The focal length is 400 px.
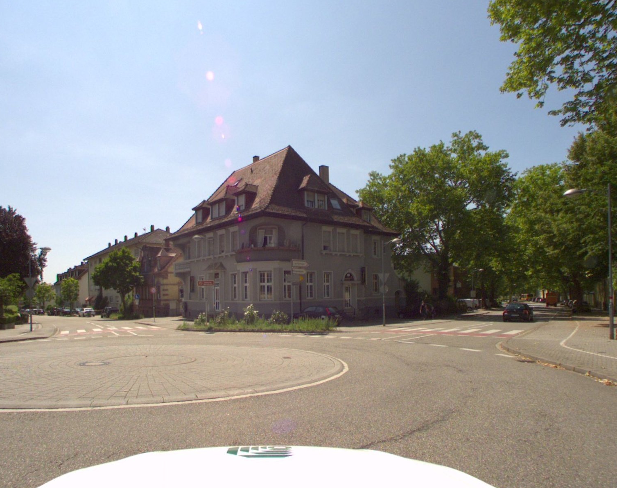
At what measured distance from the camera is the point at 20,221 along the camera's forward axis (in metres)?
45.2

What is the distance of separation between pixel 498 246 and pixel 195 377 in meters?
38.2

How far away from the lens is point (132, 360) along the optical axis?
30.9 ft

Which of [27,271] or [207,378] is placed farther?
[27,271]

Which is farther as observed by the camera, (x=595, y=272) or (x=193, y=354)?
(x=595, y=272)

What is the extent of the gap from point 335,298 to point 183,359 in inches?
997

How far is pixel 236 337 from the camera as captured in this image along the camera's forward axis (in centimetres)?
1766

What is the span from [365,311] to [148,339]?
2409 cm

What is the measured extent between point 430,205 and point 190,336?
29300 millimetres

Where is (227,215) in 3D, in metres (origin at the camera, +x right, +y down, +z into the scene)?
(-7.29, -2.42, 34.87)

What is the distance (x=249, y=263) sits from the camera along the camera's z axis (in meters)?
29.8

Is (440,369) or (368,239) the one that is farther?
(368,239)

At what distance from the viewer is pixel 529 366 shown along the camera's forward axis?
9696 millimetres

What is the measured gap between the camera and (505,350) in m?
12.8

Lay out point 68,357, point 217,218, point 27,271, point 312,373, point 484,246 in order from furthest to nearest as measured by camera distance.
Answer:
point 27,271 > point 484,246 > point 217,218 > point 68,357 > point 312,373

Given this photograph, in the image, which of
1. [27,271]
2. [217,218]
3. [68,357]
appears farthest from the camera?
[27,271]

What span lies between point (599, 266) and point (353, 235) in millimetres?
17229

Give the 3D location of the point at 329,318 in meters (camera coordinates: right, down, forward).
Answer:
(1.29, 4.97, 26.79)

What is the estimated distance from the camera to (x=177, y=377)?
23.1 ft

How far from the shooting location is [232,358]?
10.4 meters

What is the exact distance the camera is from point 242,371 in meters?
7.90

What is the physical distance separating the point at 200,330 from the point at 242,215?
39.7ft

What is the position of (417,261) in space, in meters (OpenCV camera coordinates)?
(12.85, 2.25, 50.52)
